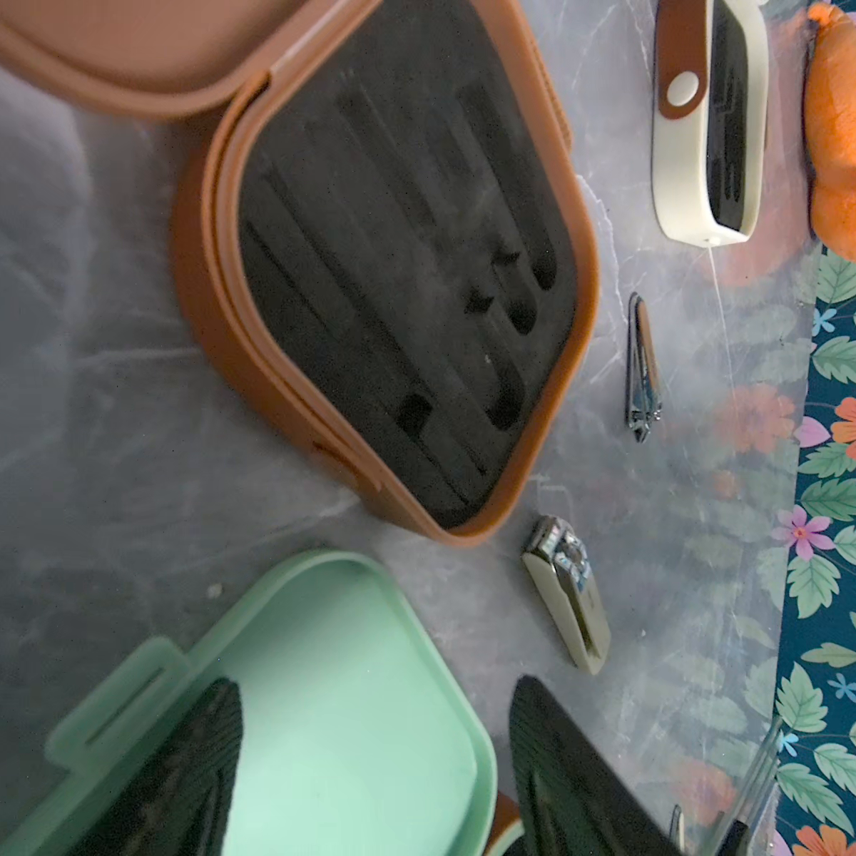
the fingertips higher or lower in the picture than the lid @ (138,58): Lower.
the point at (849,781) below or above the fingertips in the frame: Below.
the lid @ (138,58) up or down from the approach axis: Up.
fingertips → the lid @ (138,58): 10.8 centimeters.
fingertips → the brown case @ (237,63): 10.7 centimeters.
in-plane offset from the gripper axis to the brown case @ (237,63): 2.2 centimeters left and 10.2 centimeters up.
